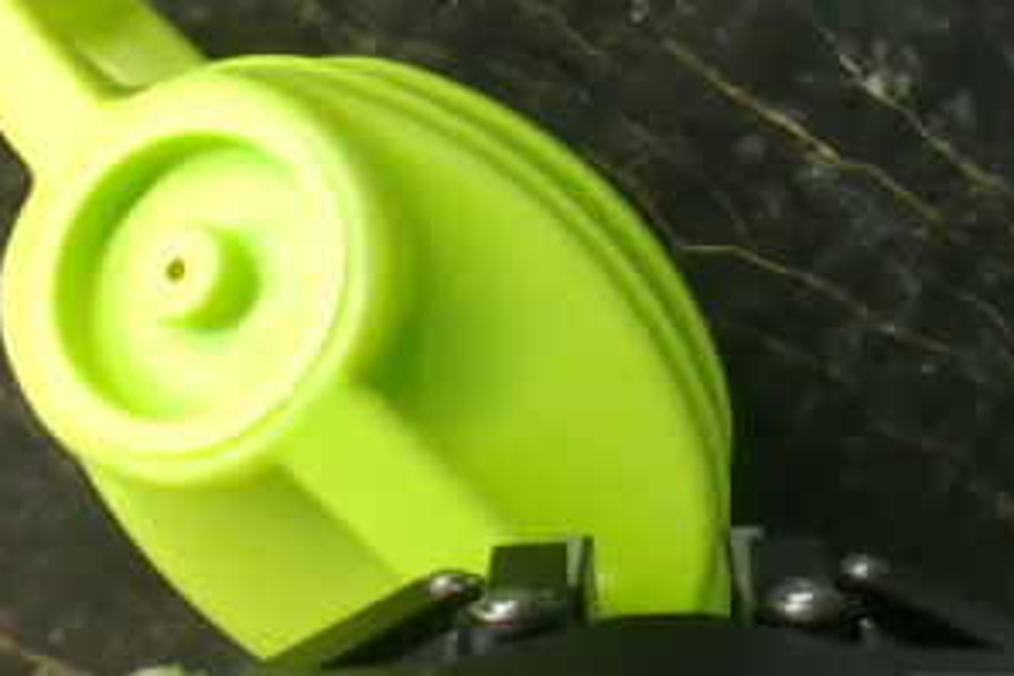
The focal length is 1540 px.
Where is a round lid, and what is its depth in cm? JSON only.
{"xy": [203, 264], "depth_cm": 30.1}
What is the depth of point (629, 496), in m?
0.326
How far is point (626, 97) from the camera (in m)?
0.468
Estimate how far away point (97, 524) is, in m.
0.465
